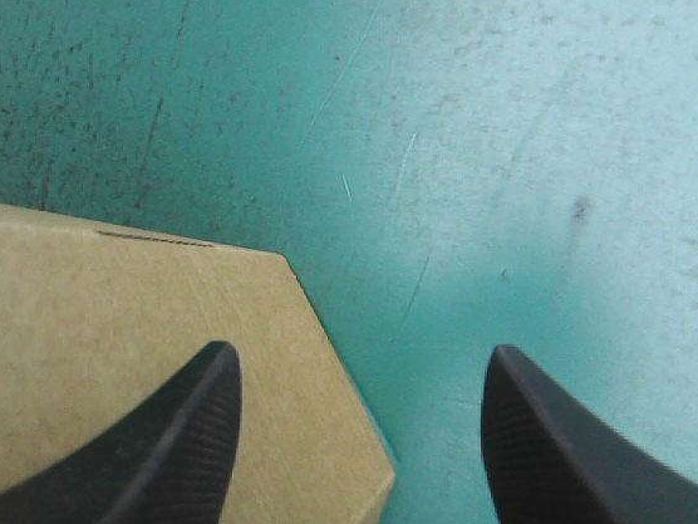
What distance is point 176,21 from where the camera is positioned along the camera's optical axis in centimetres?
28.7

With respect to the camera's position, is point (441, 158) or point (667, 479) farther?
point (441, 158)

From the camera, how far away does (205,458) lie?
0.101 metres

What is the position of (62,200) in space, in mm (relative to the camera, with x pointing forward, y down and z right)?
(307, -31, -141)

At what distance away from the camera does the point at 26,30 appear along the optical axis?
0.311m

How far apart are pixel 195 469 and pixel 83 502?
0.027 m

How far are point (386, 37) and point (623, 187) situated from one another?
0.372 feet

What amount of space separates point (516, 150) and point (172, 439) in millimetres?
195

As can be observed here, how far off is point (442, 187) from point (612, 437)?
0.175 metres

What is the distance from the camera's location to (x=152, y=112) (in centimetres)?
29.3

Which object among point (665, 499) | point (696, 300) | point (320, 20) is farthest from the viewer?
point (320, 20)

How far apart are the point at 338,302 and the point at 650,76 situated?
152 millimetres

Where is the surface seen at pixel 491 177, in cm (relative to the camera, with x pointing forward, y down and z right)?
(24.9, -3.4, 5.8)

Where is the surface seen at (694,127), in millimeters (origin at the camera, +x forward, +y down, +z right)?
(226, -49, 127)

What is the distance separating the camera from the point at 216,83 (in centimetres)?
28.3

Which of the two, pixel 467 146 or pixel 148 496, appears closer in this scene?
pixel 148 496

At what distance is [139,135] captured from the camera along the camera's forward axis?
0.968ft

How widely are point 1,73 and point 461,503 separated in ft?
0.985

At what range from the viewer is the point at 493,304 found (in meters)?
0.251

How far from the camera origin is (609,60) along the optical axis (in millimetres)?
234

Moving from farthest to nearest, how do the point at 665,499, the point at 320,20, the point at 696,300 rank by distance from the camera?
the point at 320,20 > the point at 696,300 > the point at 665,499

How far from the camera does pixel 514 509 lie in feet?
0.343

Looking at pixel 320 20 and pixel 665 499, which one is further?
pixel 320 20
